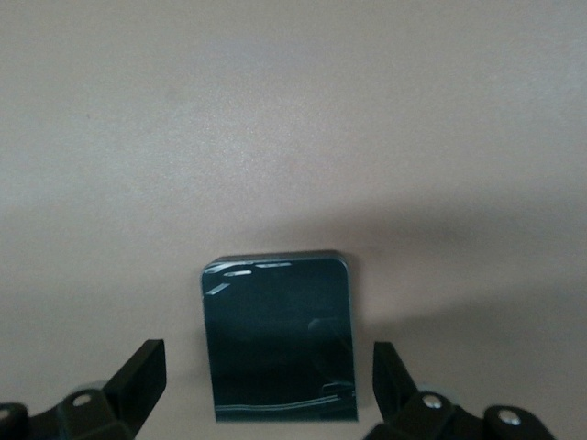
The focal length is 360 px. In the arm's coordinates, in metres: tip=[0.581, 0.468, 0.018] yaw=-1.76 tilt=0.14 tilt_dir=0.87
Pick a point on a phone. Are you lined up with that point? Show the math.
Phone: at (278, 309)
Where the gripper would land: (276, 341)
Offset right in the picture ≈ 0.001 m
Offset up in the picture ≈ 0.016 m
Picture right, in the arm's axes = (cos(yaw), sin(yaw)) = (cos(-1.76), sin(-1.76)) = (-0.188, -0.982)
Picture up, in the arm's axes = (-sin(yaw), cos(yaw)) = (0.982, -0.188)
Move = offset right × picture right + offset up × picture up = 0.001 × (-0.188, -0.982) + 0.016 × (0.982, -0.188) = (0.016, -0.004) m
Target = tip + move = (0.581, 0.468) + (0.016, -0.004) = (0.597, 0.464) m
Length of the move = √(0.016² + (-0.004)²) = 0.016 m
Lined up (within 0.02 m)? 0.016 < 0.02, so yes
